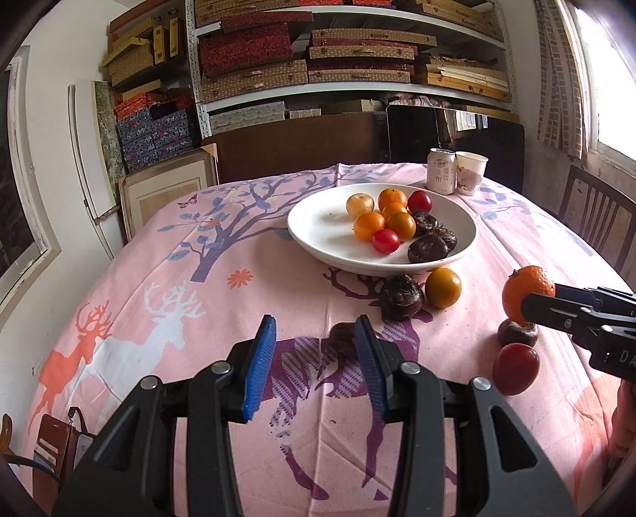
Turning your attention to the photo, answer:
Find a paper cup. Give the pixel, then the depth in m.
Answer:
(470,173), 0.398 m

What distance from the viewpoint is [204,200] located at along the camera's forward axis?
0.546 m

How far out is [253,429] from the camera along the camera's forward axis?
13.6 cm

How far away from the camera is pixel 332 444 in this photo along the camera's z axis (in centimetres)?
12.5

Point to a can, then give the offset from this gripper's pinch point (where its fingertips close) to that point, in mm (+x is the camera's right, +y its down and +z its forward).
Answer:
[440,171], offset (251, -214, 287)

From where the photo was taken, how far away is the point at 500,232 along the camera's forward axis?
30.1 cm

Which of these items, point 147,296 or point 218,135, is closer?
point 147,296

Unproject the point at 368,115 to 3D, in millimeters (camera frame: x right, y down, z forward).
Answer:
(265, -718, 1031)

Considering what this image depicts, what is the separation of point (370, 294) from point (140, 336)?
0.249 metres

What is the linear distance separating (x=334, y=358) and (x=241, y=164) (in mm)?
1155

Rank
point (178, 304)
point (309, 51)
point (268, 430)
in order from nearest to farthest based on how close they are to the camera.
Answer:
point (268, 430) → point (178, 304) → point (309, 51)

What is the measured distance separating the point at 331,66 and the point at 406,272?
47.62 inches

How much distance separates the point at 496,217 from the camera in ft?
1.100

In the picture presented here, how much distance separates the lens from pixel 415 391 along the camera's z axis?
0.064m

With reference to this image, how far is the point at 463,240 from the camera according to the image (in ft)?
0.859

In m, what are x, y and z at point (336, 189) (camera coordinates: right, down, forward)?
(0.037, -0.123, 0.404)

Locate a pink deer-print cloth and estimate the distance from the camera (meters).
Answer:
(167, 286), 0.276 meters

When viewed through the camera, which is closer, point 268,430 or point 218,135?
point 268,430

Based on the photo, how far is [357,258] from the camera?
0.275 meters

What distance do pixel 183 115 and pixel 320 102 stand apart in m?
0.777
